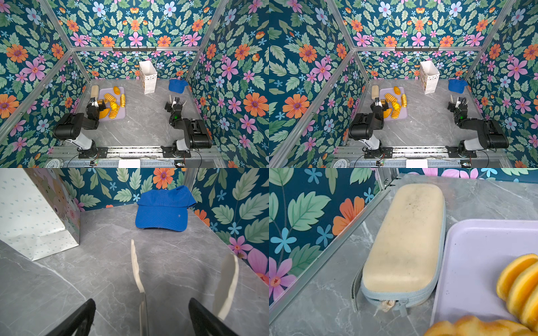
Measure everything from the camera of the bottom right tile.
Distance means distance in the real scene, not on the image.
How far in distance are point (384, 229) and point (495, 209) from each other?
17.7cm

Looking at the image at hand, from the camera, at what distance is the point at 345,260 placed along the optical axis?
0.996 ft

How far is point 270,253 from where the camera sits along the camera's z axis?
1.110 ft

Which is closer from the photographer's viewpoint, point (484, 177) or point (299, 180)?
point (299, 180)

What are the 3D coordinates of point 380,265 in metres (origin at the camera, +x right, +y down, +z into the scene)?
(-0.019, 0.011, 0.219)

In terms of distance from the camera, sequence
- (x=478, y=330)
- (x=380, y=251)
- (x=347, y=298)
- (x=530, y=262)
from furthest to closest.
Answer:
(x=347, y=298) > (x=380, y=251) > (x=530, y=262) > (x=478, y=330)

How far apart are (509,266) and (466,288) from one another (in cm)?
5.3

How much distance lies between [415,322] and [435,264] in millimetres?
55

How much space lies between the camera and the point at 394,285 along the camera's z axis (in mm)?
206

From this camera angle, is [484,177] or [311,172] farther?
[484,177]

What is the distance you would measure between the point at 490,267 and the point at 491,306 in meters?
0.05

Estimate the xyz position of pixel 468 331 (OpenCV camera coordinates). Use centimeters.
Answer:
(4.7, 5.3, 15.6)

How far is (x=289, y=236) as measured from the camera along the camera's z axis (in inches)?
14.07

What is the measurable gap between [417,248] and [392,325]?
0.235 ft

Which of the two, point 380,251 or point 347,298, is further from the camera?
point 347,298

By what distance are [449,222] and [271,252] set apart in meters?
0.24

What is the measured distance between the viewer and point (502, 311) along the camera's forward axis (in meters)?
0.20

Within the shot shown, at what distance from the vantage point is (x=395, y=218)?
0.27m

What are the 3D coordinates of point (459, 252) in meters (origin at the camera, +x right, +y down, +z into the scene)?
(0.069, 0.000, 0.266)

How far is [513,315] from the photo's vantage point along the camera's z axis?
0.625 feet

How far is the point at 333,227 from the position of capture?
427 millimetres

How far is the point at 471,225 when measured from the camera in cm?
29.1

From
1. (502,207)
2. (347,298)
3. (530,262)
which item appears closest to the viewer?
(530,262)
